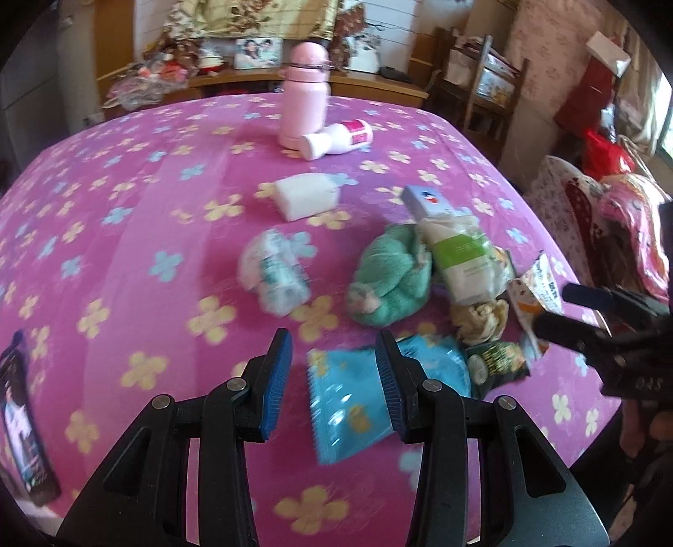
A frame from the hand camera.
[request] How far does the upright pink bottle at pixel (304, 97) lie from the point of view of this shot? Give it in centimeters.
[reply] I'd say 29.1 centimeters.
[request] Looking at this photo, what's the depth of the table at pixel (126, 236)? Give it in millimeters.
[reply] I'd estimate 220 millimeters.
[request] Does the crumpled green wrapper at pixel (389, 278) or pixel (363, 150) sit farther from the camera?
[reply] Probably pixel (363, 150).
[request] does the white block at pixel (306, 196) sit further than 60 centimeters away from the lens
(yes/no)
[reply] No
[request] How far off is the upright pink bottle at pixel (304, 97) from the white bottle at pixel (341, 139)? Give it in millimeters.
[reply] Straight line: 82 millimeters.
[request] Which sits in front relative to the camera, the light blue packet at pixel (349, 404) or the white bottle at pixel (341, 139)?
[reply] The light blue packet.
